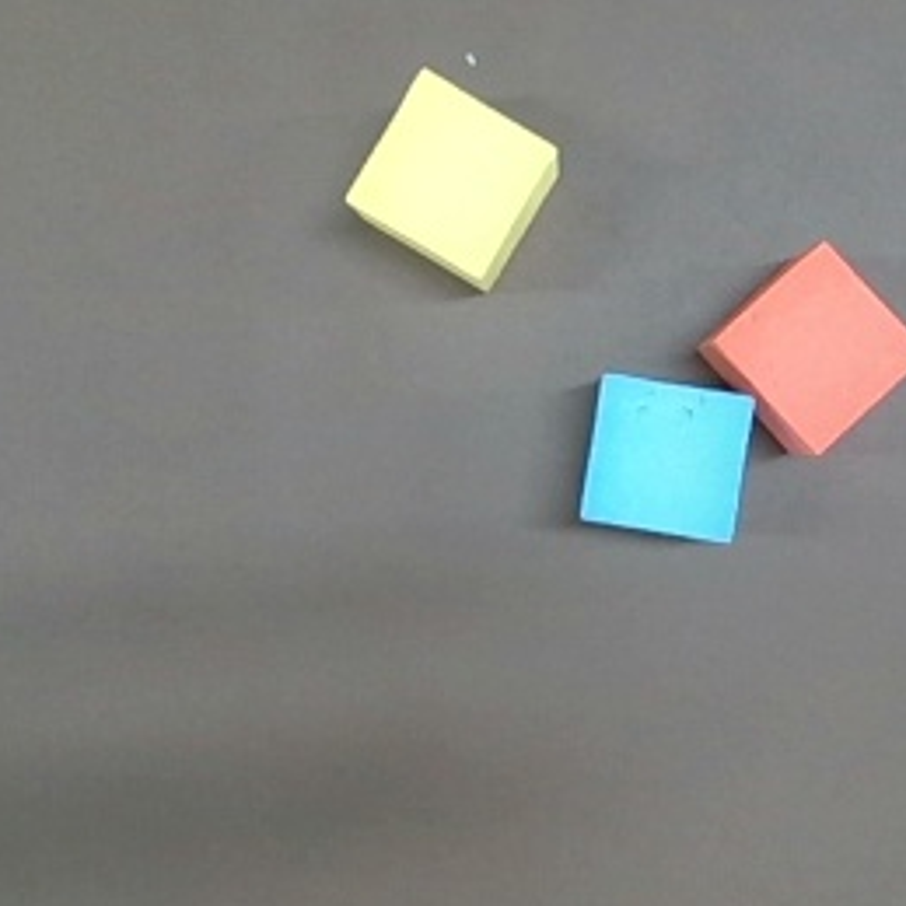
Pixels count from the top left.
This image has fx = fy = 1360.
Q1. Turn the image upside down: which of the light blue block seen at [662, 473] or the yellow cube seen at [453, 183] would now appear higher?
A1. The light blue block.

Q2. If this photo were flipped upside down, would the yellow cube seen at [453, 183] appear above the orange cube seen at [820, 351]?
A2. No.

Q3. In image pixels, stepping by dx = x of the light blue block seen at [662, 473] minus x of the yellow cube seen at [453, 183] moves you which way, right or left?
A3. Right.

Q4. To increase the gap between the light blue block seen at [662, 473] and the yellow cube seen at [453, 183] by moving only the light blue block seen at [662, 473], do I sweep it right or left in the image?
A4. Right.

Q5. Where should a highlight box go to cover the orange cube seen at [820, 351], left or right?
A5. Right.

